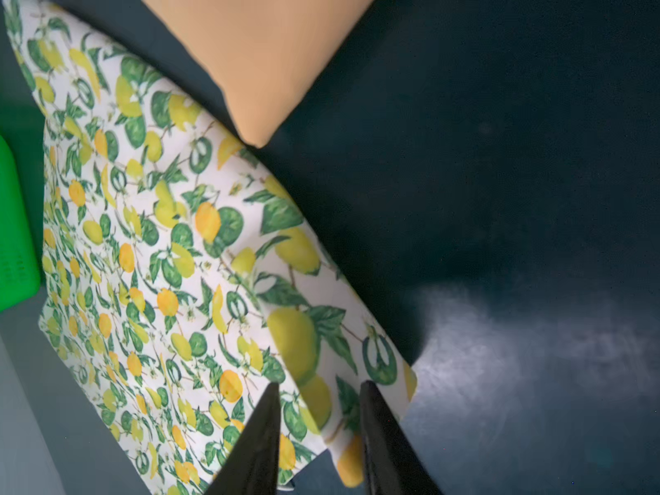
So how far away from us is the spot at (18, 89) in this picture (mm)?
Close to 275 mm.
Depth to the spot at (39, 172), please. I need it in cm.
29.2 cm from the camera.
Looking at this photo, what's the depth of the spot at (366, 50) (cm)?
It's about 11.6 cm away.
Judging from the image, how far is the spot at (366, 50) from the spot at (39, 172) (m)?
~0.385 m
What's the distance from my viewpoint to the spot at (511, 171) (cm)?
The depth is 10.4 cm.
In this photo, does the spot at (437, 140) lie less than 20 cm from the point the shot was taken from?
yes
